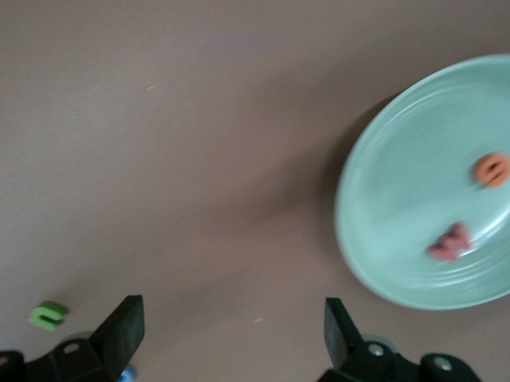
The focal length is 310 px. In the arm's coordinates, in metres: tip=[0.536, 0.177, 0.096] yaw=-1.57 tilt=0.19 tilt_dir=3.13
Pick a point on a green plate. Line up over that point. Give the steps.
Green plate: at (398, 207)
Going straight down, the gripper lands at: (242, 227)
Gap right in the picture ≈ 0.128 m
Gap up in the picture ≈ 0.018 m
Picture right, in the arm's axes = (cos(yaw), sin(yaw)) = (cos(-1.57), sin(-1.57)) = (0.001, -1.000)
Picture up, in the arm's axes = (-sin(yaw), cos(yaw)) = (1.000, 0.001)
Move = gap right · picture right + gap up · picture up = 0.128 · (0.001, -1.000) + 0.018 · (1.000, 0.001) = (0.018, -0.128) m
Goal = tip + move = (0.536, 0.177) + (0.018, -0.128) = (0.554, 0.049) m
Length of the move = √(0.018² + (-0.128)²) = 0.129 m
Lined up before the move (within 0.02 m)? 0.129 ≥ 0.02, so no
